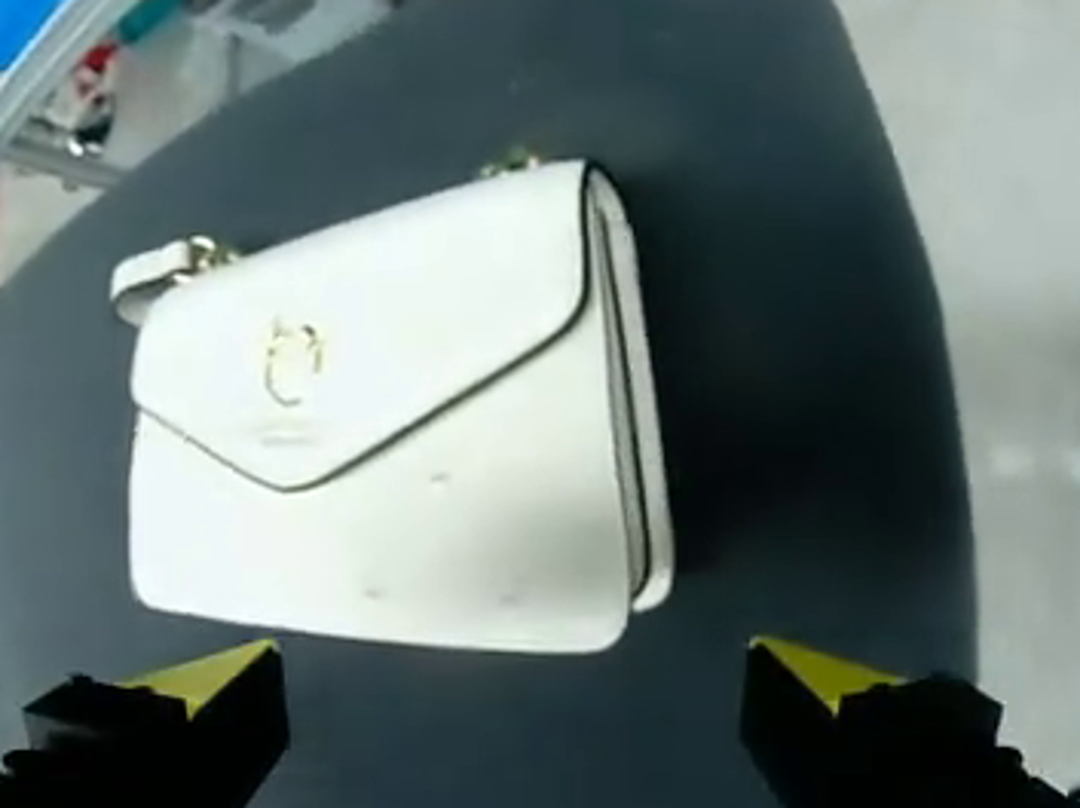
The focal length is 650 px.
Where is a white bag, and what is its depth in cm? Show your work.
Position in the image: (393, 430)
Opposite edges: (400, 203), (400, 644)
Apparent span = 644 - 203 = 441 px
Physical span: about 12.8 cm
Distance = focal length * physical span / apparent span = 650 * 12.8 / 441 = 18.9 cm
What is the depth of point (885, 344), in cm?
17.8
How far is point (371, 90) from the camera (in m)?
0.269
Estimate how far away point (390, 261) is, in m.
0.182
